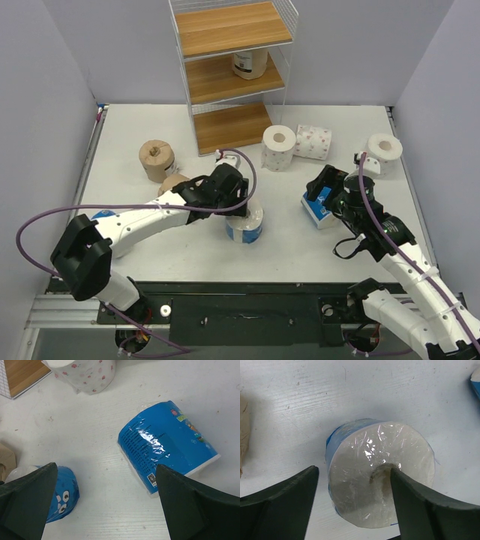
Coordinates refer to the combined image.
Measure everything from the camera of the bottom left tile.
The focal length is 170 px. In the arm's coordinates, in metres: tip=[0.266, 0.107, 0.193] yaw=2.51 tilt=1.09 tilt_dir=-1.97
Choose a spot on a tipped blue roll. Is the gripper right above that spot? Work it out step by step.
Tipped blue roll: at (167, 443)
Where the gripper would land: (136, 469)
Gap right in the image ≈ 0.046 m
Gap up in the image ≈ 0.031 m
Image right, in the arm's axes = (cos(yaw), sin(yaw)) = (cos(2.51), sin(2.51)) = (-0.807, 0.590)
Image up, in the arm's axes = (-sin(yaw), cos(yaw)) = (-0.590, -0.807)
Move = gap right · image right + gap up · image up = 0.046 · (-0.807, 0.590) + 0.031 · (-0.590, -0.807) = (-0.055, 0.002) m
New position = tip + move = (0.266, 0.107) + (-0.055, 0.002) = (0.211, 0.109) m
Distance to move = √((-0.055)² + 0.002²) = 0.055 m
Lined up (within 0.02 m)? 0.055 ≥ 0.02, so no
